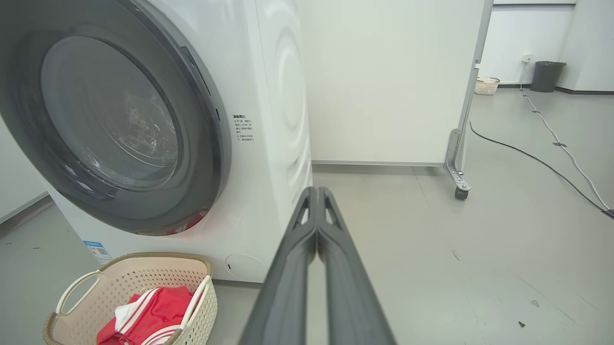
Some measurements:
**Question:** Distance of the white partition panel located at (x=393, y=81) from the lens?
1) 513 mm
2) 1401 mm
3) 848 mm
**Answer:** 3

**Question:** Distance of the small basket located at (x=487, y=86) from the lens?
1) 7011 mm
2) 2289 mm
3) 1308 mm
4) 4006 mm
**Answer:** 2

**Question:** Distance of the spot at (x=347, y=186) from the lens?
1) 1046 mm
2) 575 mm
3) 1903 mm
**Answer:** 1

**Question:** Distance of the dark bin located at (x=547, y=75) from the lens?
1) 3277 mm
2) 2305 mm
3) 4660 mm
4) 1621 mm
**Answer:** 2

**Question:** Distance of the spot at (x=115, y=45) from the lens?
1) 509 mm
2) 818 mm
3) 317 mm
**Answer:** 3

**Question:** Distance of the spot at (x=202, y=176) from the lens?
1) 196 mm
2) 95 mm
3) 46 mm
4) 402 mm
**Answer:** 4

